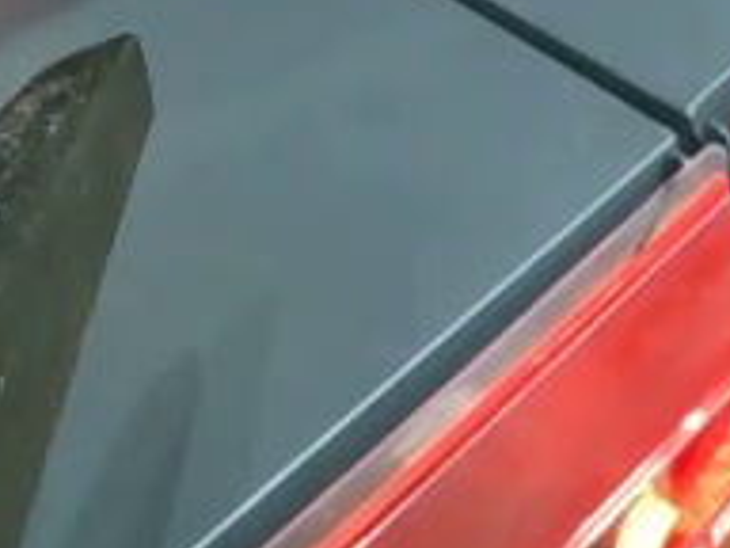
the surface at (x=1, y=36)–the surface at (x=188, y=469) distance (metres):
0.119
the surface at (x=1, y=36) z distance from camera (metres):
0.282
depth at the surface at (x=480, y=348) (metres):
0.222
